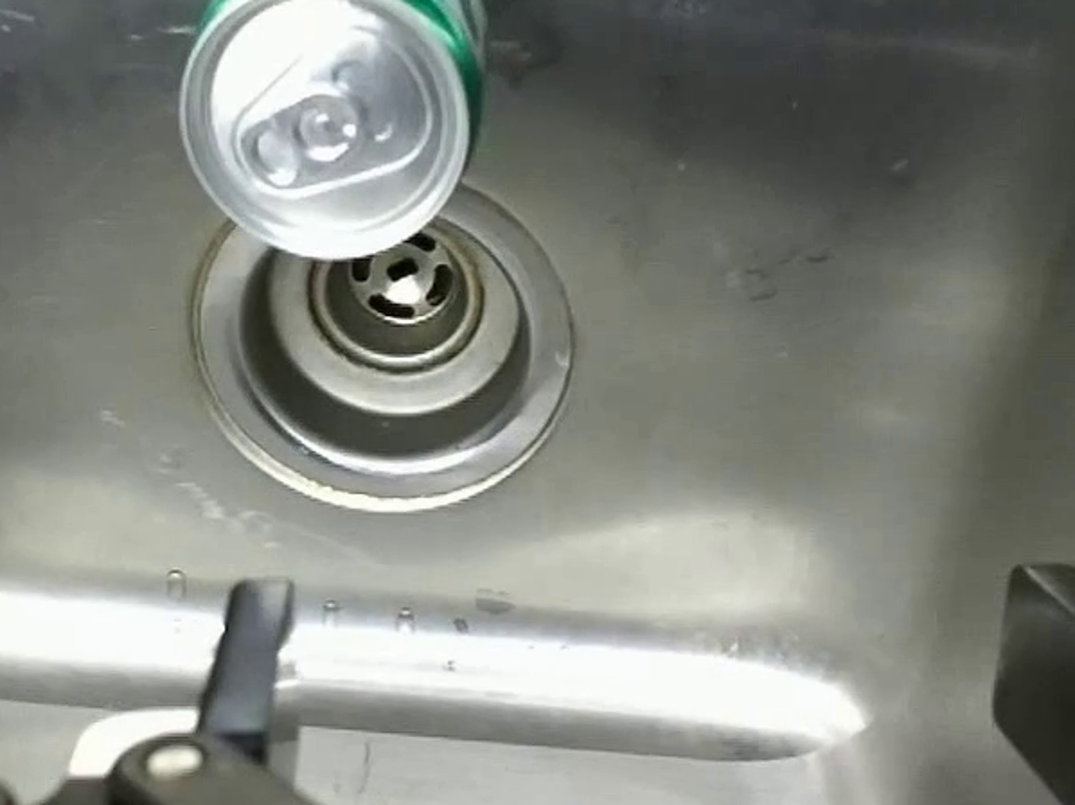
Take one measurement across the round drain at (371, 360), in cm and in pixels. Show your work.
Physical span ≈ 11.4 cm
Opposite edges: (209, 388), (570, 327)
Apparent span = √((570 − 209)² + (388 − 327)²) = 366 px
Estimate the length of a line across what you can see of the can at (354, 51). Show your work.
Physical span ≈ 5.2 cm
Opposite edges: (193, 46), (480, 56)
Apparent span = √((480 − 193)² + (56 − 46)²) = 287 px
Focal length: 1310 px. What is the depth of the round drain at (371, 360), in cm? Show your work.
Depth = focal length × physical span ÷ apparent span = 1310 × 11.4 ÷ 366 = 40.8 cm
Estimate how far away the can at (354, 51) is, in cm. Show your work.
Depth = focal length × physical span ÷ apparent span = 1310 × 5.2 ÷ 287 = 23.7 cm
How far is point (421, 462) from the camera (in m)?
0.42
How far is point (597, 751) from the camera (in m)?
0.43
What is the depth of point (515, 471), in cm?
41.5
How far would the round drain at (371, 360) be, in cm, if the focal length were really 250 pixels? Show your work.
Depth = focal length × physical span ÷ apparent span = 250 × 11.4 ÷ 366 = 7.8 cm
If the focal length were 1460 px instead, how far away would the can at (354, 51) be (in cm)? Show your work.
Depth = focal length × physical span ÷ apparent span = 1460 × 5.2 ÷ 287 = 26.5 cm
